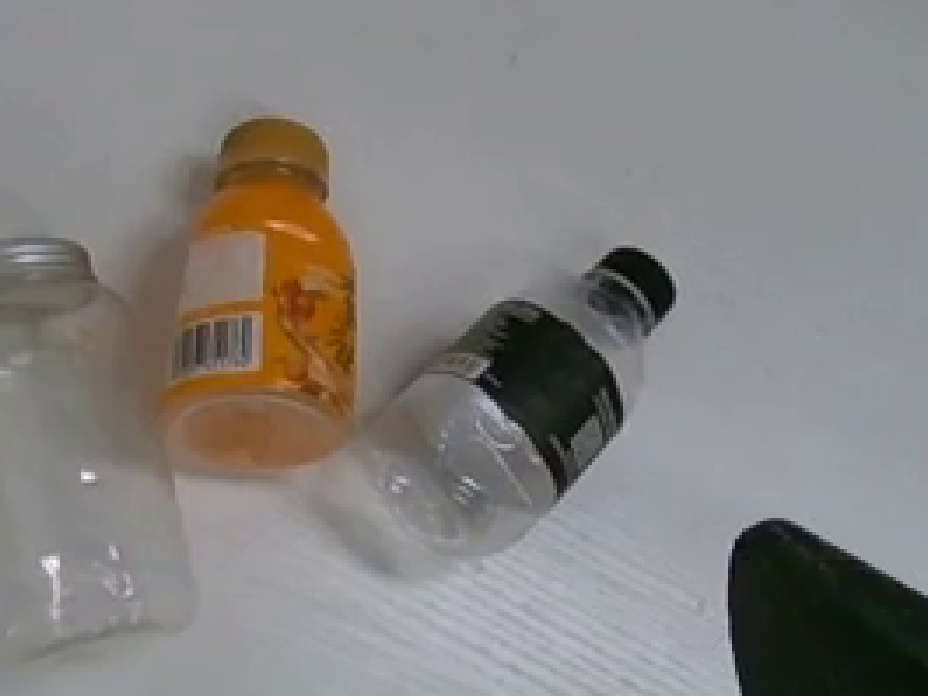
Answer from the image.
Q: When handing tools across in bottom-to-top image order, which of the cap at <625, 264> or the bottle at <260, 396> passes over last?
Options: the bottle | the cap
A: the cap
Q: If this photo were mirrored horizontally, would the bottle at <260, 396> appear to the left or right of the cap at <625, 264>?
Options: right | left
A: right
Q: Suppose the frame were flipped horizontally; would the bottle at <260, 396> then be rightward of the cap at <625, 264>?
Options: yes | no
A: yes
